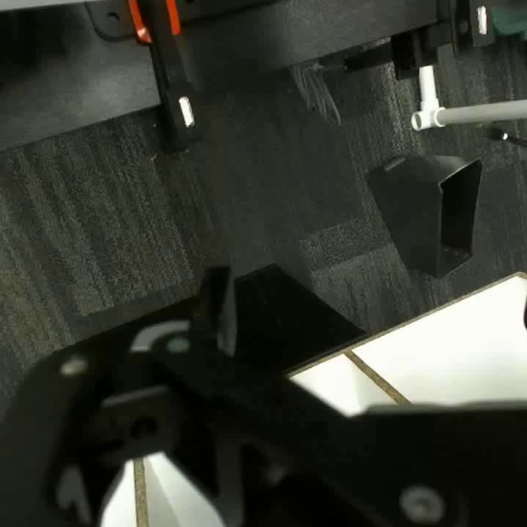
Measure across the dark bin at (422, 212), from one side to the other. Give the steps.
Real span ≈ 21.5 cm
Opposite edges: (379, 211), (474, 219)
Apparent span = √((474 - 379)² + (219 - 211)²) = 95 px
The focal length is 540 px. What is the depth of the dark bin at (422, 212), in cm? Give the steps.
Depth = focal length × real span / apparent span = 540 × 21.5 / 95 = 122.2 cm
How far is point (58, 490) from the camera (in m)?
0.076
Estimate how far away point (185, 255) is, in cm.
114.0
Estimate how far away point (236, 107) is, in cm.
111.5
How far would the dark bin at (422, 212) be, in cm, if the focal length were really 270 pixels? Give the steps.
Depth = focal length × real span / apparent span = 270 × 21.5 / 95 = 61.1 cm
